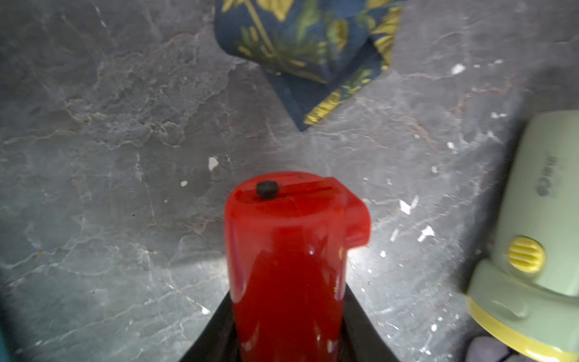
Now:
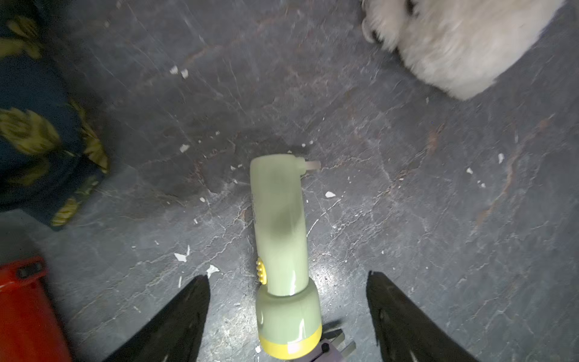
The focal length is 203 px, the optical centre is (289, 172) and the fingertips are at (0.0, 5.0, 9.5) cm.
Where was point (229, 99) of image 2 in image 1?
[530, 16]
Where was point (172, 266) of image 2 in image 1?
[393, 214]
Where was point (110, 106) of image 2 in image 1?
out of view
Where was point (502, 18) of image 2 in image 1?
out of view
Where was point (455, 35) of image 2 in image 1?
out of view
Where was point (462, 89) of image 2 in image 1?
out of view
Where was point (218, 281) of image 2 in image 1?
[429, 247]
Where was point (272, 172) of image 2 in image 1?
out of view
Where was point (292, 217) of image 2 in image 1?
out of view
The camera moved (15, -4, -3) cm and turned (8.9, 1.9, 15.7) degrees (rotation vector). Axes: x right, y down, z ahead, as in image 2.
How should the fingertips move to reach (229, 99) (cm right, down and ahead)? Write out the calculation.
Match in image 1: (530, 16)
Lens distortion: small
Corrected for the turn = (530, 16) rotated by (-8.9, -1.9, -15.7) degrees = (450, 17)
Parallax in x = 450 − 229 = 221 px
Pixels from centre = 450 − 289 = 161 px
Depth = (focal length × move right − pixels from centre × move ahead) / parallax = (203 × 15 − 161 × (-3)) / 221 = (3045 − (-483)) / 221 = 3528 / 221 = 16.0 cm
Right of the camera ≈ -4.7 cm
Down from the camera ≈ -5.4 cm
Offset = (right, down, depth) − fingertips = (-4.7, -5.4, 16.0) − (0.0, 5.0, 9.5) = (-4.7, -10.4, 6.5) cm
If I closed now, would that point be between the fingertips? no
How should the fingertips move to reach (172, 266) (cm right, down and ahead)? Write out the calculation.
Match in image 1: (393, 214)
Lens distortion: small
Corrected for the turn = (393, 214) rotated by (-8.9, -1.9, -15.7) degrees = (400, 217)
Parallax in x = 400 − 172 = 228 px
Pixels from centre = 400 − 289 = 111 px
Depth = (focal length × move right − pixels from centre × move ahead) / parallax = (203 × 15 − 111 × (-3)) / 228 = (3045 − (-333)) / 228 = 3378 / 228 = 14.8 cm
Right of the camera ≈ -8.6 cm
Down from the camera ≈ 6.4 cm
Offset = (right, down, depth) − fingertips = (-8.6, 6.4, 14.8) − (0.0, 5.0, 9.5) = (-8.6, 1.4, 5.3) cm
If I closed now, would that point be between the fingertips? no
